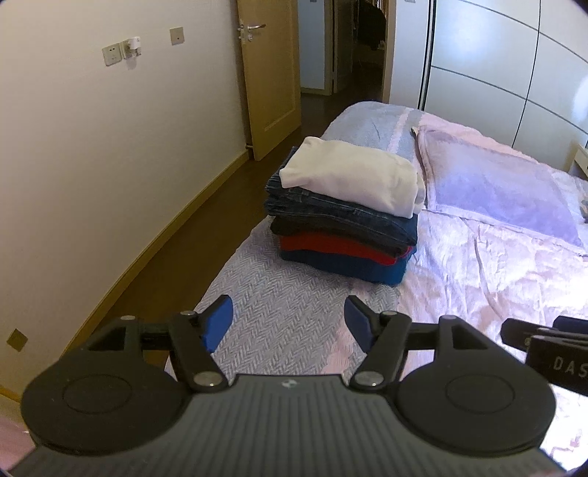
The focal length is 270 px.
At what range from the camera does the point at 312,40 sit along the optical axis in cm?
253.2

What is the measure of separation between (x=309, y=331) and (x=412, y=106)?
6.784ft

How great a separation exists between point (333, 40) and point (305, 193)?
3.11 metres

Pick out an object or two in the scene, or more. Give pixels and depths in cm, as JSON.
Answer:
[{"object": "white garment", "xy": [353, 180], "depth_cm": 42.9}, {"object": "open door", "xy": [272, 73], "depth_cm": 169.1}, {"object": "wall", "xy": [92, 165], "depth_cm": 90.4}]

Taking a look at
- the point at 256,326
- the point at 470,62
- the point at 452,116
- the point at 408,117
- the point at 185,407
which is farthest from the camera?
the point at 452,116

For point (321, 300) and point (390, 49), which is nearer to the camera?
point (321, 300)

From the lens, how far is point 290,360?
423mm

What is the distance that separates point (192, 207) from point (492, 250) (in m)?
1.52

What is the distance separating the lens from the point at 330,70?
9.167 feet

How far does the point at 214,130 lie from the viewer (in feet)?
5.02

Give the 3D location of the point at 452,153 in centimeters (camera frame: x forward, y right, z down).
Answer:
(75.8, 53.6, -28.0)

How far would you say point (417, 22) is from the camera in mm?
1354

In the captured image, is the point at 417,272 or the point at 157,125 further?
the point at 157,125

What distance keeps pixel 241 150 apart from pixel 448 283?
165.7 centimetres

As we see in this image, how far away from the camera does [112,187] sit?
104.2 cm

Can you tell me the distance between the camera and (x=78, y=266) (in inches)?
38.04

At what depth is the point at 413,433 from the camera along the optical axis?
41mm

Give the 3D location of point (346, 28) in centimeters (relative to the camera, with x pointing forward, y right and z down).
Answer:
(267.8, 72.2, -267.1)
